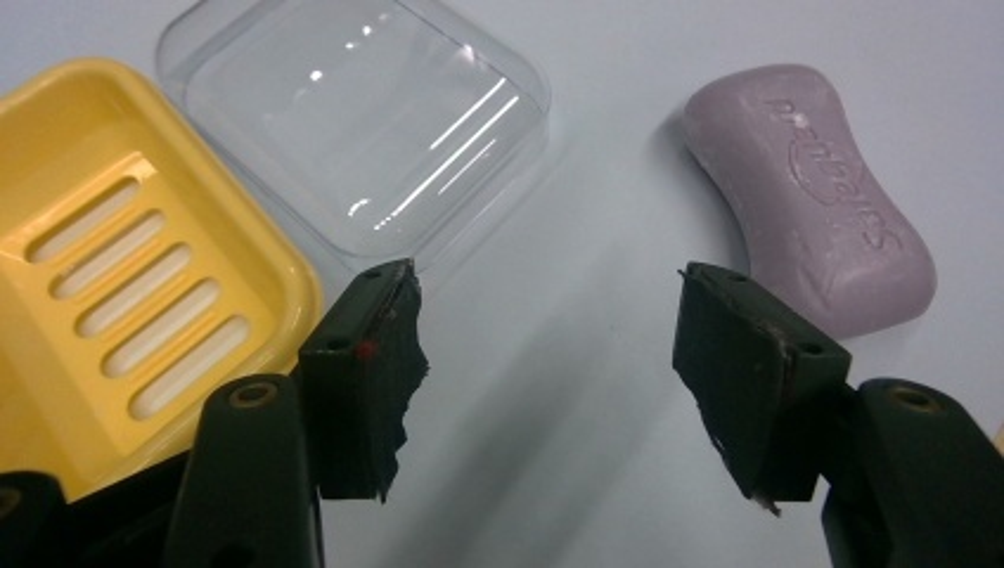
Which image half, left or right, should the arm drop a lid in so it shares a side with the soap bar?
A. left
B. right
B

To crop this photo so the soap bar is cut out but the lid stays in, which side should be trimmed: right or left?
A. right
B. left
A

